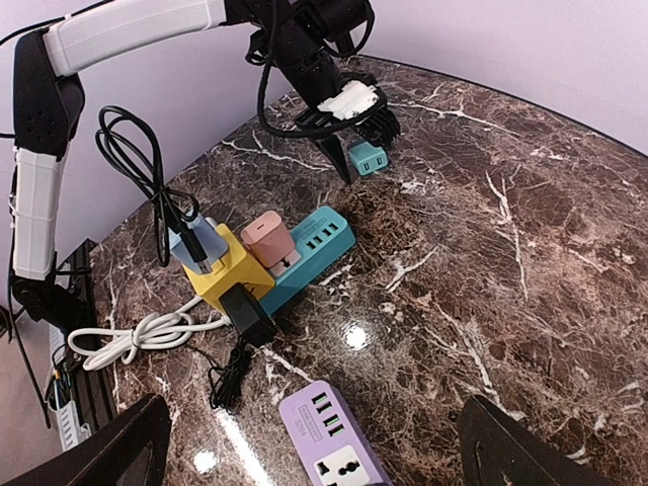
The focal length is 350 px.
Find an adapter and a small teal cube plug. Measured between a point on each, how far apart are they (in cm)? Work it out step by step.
Adapter: at (336, 453), depth: about 23.0 cm
Small teal cube plug: at (368, 157), depth: about 41.9 cm
Gap across the image: about 27.0 cm
Depth gap = 41.9 - 23.0 = 18.9 cm
Total distance = sqrt(gap across the image^2 + depth gap^2) = sqrt(27.0^2 + 18.9^2) = 33.0 cm
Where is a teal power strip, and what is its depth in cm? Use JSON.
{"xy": [322, 237], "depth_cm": 36.3}
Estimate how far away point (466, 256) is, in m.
0.323
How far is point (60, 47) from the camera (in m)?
0.226
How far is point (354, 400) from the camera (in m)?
0.280
